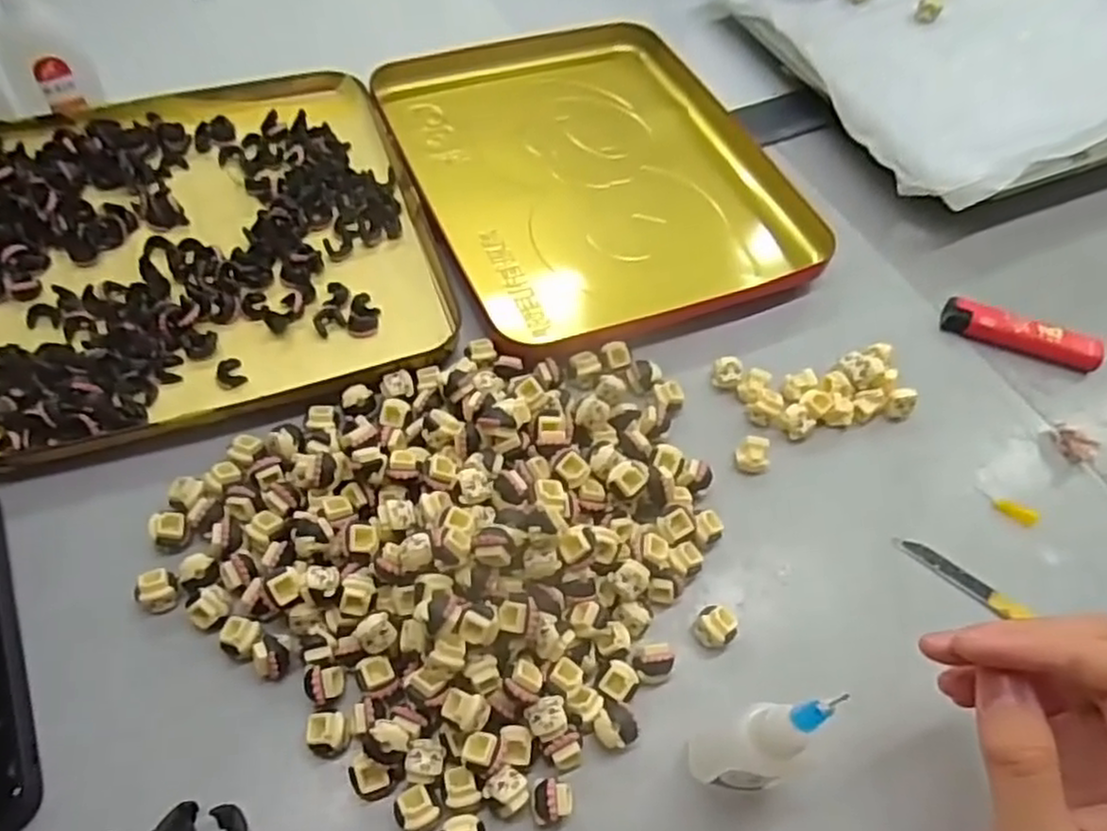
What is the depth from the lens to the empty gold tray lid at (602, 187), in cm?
43.6
